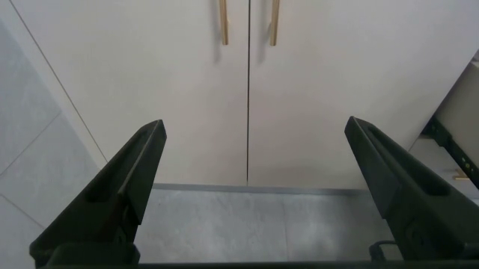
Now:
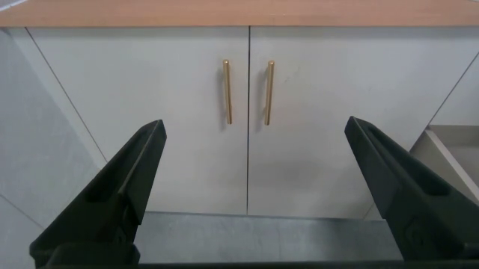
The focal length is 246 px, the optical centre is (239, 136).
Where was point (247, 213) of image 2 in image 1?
[247, 184]
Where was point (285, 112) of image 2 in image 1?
[295, 30]
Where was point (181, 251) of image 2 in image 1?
[171, 230]
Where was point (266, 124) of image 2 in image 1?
[272, 45]
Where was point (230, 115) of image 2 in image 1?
[225, 34]
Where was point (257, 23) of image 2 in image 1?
out of view
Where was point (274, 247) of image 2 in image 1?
[278, 225]
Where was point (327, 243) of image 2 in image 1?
[339, 220]
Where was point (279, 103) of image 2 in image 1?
[288, 15]
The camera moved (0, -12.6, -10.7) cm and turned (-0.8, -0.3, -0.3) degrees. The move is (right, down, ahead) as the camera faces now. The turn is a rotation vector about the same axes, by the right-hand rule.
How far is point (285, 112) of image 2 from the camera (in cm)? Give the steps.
In image 1: (295, 30)
Lens distortion: small
With the camera's turn undone = (295, 30) rotated by (0.8, 0.3, 0.3) degrees = (297, 26)
Shift in y = 26 - 112 = -86 px
Pixels from centre = 26 - 136 = -110 px
Depth = (focal length * move down - pixels from centre * move ahead) / shift = (246 * (-12.6) - (-110) * (-10.7)) / (-86) = (-3099.6 - 1177) / (-86) = -4276.6 / (-86) = 49.7 cm
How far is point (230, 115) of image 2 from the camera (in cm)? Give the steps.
In image 1: (225, 34)
Lens distortion: small
With the camera's turn undone = (225, 34) rotated by (0.8, 0.3, 0.3) degrees = (227, 30)
Shift in y = 30 - 115 = -85 px
Pixels from centre = 30 - 136 = -106 px
Depth = (focal length * move down - pixels from centre * move ahead) / shift = (246 * (-12.6) - (-106) * (-10.7)) / (-85) = (-3099.6 - 1134.2) / (-85) = -4233.8 / (-85) = 49.8 cm
